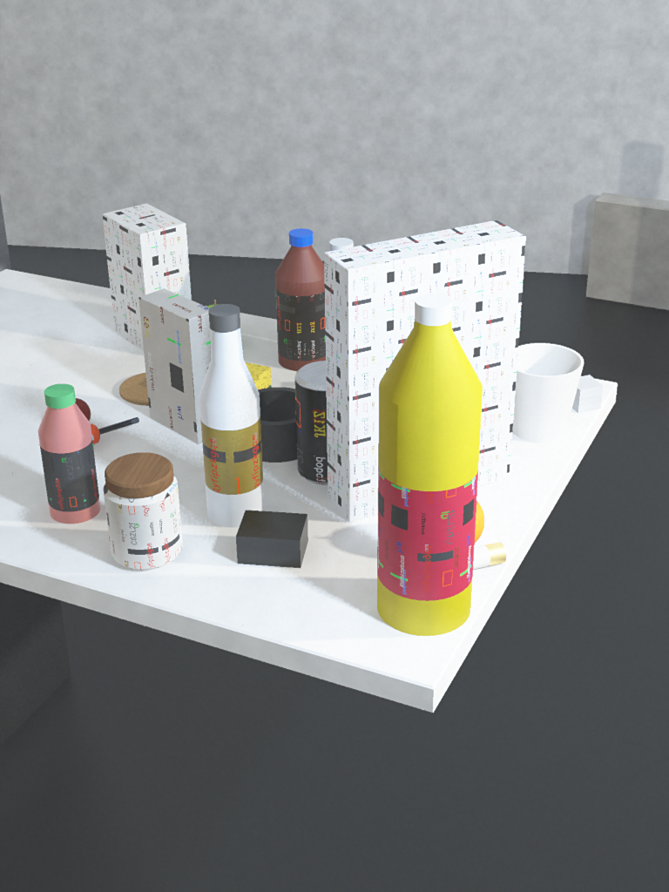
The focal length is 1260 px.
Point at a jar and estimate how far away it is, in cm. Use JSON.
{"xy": [142, 510], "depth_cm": 119.8}
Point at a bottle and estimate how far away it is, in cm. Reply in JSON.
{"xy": [68, 458], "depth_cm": 127.4}
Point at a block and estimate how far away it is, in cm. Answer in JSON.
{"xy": [272, 538], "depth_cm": 122.6}
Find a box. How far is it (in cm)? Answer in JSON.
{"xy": [143, 262], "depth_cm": 159.2}
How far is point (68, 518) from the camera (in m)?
1.309
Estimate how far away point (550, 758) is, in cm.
214.0
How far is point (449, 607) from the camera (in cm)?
113.5
